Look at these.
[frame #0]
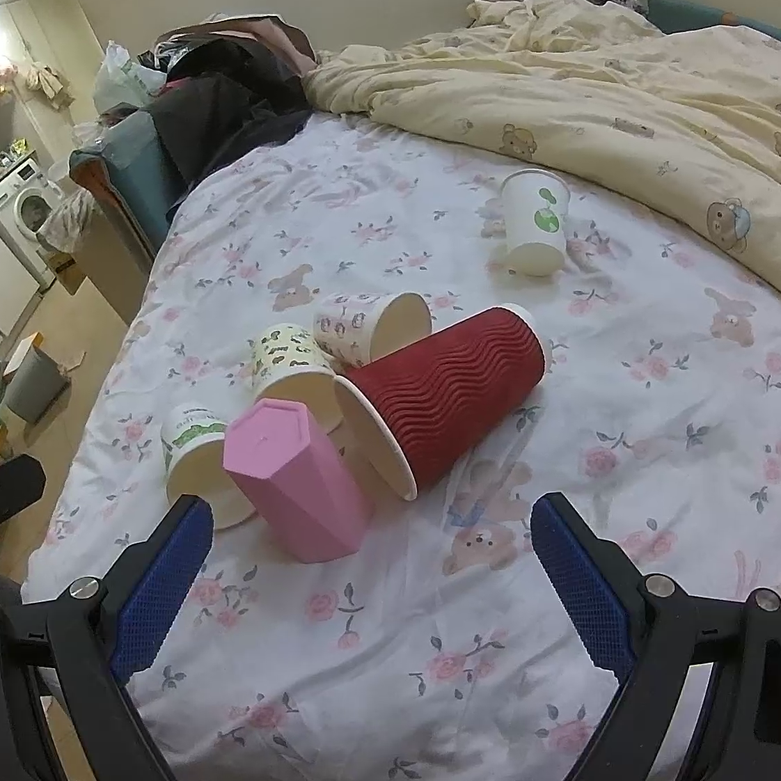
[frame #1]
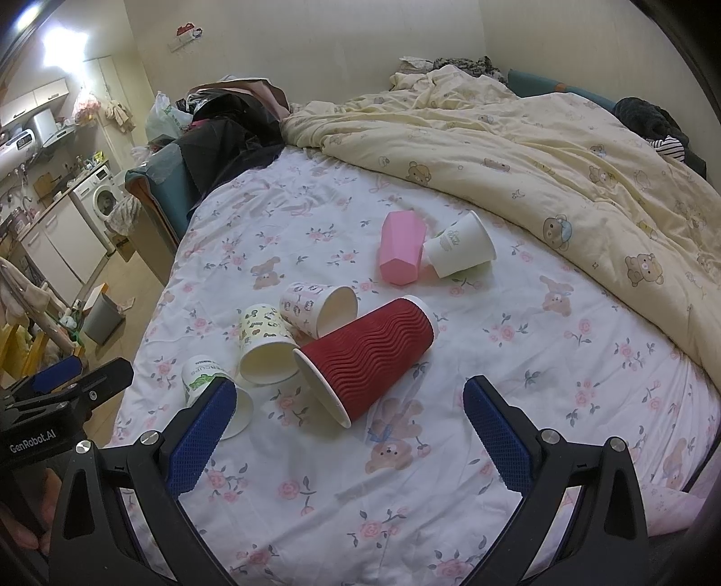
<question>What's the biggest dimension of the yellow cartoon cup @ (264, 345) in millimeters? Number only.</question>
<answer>91</answer>
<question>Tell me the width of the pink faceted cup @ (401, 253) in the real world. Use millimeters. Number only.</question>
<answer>59</answer>
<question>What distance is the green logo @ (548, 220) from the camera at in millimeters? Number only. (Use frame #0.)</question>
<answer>332</answer>
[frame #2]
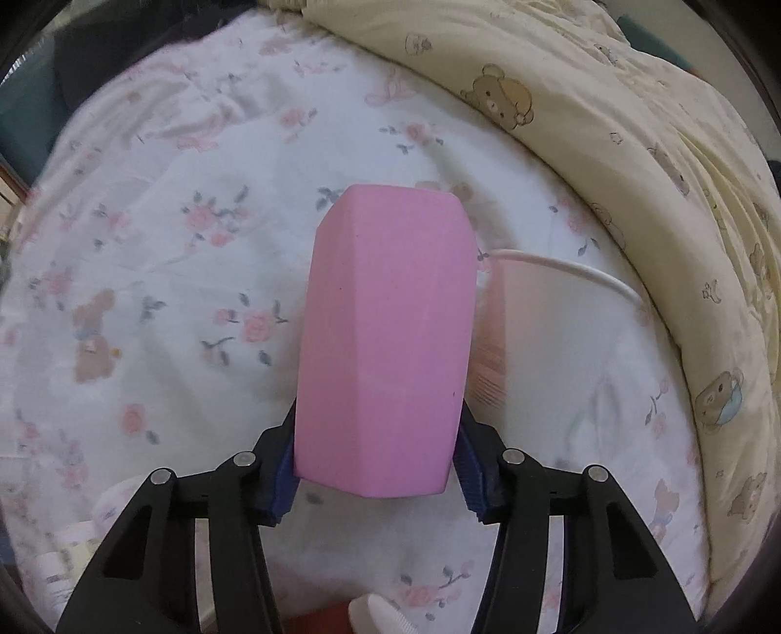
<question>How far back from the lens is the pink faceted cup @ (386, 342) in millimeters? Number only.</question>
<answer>79</answer>
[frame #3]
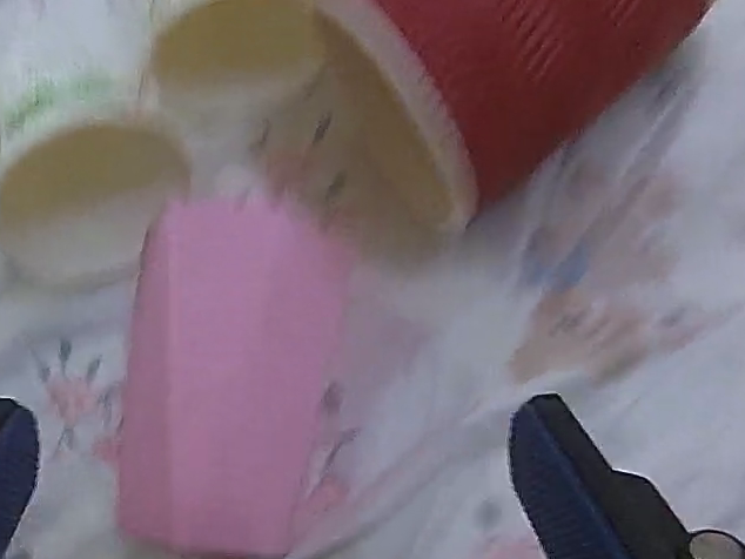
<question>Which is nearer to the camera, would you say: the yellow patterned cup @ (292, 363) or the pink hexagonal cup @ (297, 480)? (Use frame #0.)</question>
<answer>pink hexagonal cup</answer>
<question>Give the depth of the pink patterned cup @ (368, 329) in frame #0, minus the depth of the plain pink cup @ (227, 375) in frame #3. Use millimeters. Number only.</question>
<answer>100</answer>
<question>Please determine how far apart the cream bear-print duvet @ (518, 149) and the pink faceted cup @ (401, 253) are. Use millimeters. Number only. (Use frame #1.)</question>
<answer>411</answer>
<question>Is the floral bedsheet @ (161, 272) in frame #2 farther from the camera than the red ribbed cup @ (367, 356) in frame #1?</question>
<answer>nope</answer>
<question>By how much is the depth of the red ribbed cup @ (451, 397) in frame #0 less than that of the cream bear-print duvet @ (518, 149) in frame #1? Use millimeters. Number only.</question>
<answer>217</answer>
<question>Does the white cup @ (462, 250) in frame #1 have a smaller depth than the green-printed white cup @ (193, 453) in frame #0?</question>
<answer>nope</answer>
